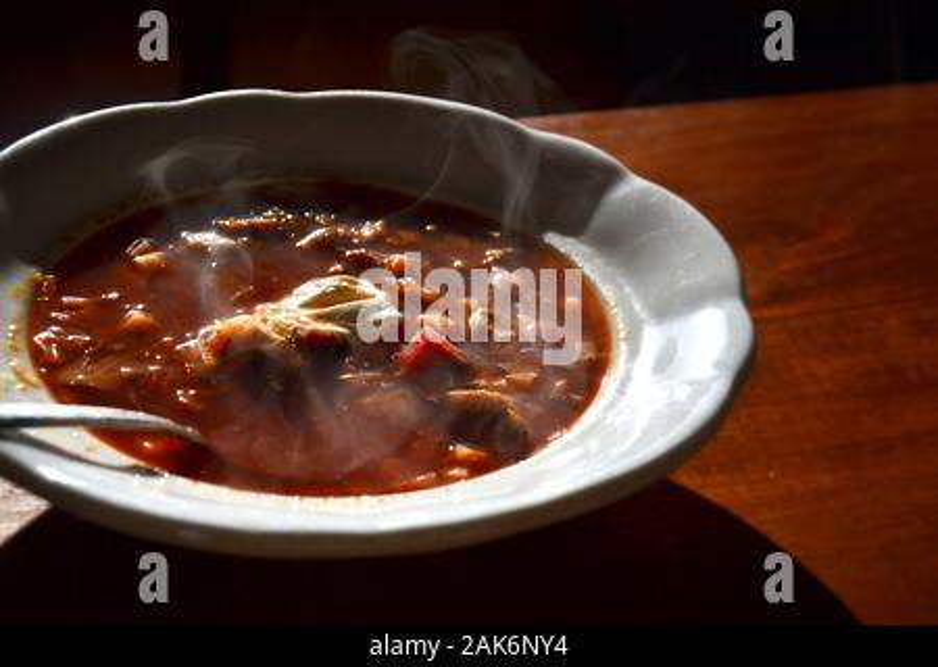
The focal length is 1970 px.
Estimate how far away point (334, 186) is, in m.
0.64
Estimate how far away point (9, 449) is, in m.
0.46
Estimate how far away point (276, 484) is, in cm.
50.2
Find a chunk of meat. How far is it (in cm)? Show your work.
Position in the image: (486, 422)
Opposite edges: (442, 399), (528, 445)
Size in the image = sqrt((528 - 442)**2 + (445 - 399)**2) = 98 px
True size ~ 2.6 cm
Distance = focal length * true size / size in the image = 1970 * 2.6 / 98 = 52.3 cm
